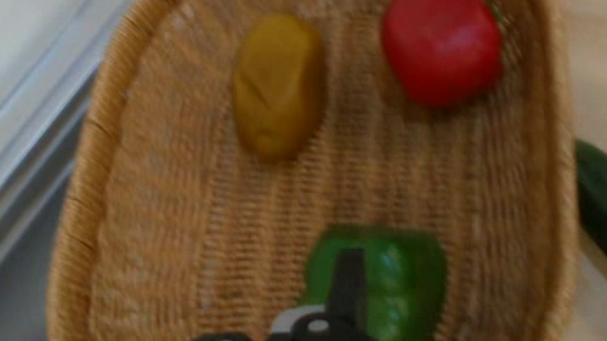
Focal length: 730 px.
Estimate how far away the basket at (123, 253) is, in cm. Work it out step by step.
Real size ≈ 26.4 cm
Opposite edges: (81, 149), (570, 120)
Apparent size = √((570 − 81)² + (149 − 120)²) = 490 px
Distance from the camera = focal length × real size / apparent size = 730 × 26.4 / 490 = 39.3 cm
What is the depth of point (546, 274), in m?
0.36
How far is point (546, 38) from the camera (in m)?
0.39
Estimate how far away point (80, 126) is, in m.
0.56
